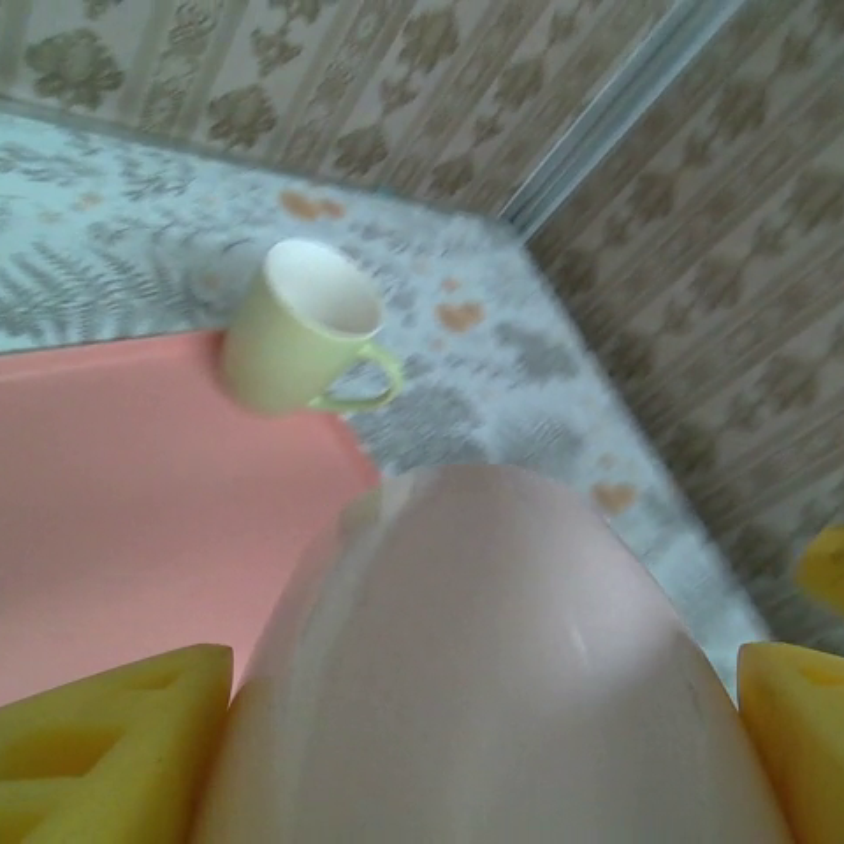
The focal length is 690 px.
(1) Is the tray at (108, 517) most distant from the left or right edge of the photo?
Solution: right
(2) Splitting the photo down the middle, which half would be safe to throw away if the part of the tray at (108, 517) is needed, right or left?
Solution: right
